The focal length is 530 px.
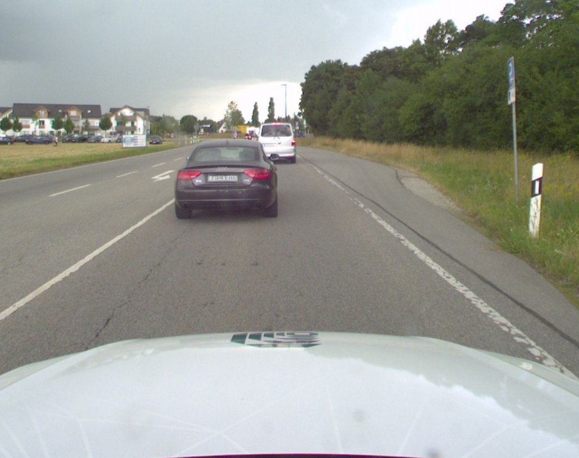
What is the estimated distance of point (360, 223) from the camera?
9013 mm

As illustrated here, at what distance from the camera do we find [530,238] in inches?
281

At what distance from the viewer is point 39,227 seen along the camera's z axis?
8.94 meters

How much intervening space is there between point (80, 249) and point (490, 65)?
86.4 feet

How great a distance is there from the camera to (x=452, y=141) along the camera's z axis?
1335 inches

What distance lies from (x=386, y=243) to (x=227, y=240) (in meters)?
2.19

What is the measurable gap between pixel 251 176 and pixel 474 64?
2358 cm

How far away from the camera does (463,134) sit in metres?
33.6

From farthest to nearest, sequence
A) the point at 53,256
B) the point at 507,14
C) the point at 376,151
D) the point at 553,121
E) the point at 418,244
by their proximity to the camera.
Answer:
the point at 507,14, the point at 376,151, the point at 553,121, the point at 418,244, the point at 53,256

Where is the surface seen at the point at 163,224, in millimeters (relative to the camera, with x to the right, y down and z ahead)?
(-2154, -109, 9130)

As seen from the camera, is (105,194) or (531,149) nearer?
(105,194)

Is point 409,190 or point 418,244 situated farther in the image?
point 409,190

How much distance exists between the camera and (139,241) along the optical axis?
7755mm

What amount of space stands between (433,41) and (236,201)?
50.7 meters

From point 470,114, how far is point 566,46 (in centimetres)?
706

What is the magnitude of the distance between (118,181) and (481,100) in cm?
1857

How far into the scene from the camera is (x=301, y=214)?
10.0m

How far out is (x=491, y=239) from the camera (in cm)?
781

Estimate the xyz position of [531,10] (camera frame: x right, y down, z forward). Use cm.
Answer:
(2005, -1781, 4261)

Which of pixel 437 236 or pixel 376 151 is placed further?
pixel 376 151

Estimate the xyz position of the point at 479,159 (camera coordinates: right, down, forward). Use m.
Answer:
(8.79, -3.25, 25.08)

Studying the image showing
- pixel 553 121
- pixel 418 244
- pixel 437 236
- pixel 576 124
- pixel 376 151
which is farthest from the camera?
pixel 376 151

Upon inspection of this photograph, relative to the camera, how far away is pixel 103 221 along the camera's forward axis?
9405mm
